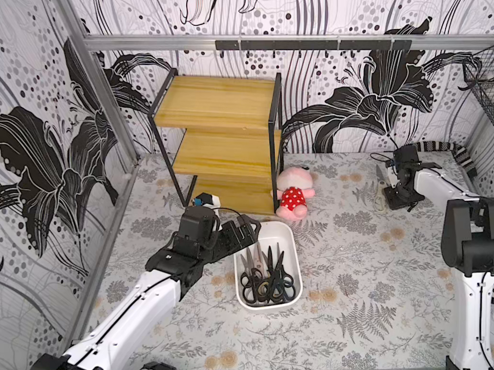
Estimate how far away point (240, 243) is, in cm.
73.0
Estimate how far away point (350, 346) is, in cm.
83.2
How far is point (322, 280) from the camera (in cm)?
93.4
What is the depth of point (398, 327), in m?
0.858
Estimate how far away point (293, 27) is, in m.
0.931
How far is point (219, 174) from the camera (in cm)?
93.4
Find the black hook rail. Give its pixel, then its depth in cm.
(219, 44), 92.7 cm
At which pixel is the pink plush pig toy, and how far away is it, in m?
(294, 184), 1.072 m
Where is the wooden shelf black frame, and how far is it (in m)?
(232, 126), 0.810 m
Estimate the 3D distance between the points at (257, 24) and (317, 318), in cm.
77.4
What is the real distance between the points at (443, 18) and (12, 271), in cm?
117.8
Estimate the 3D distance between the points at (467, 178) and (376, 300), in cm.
58.3
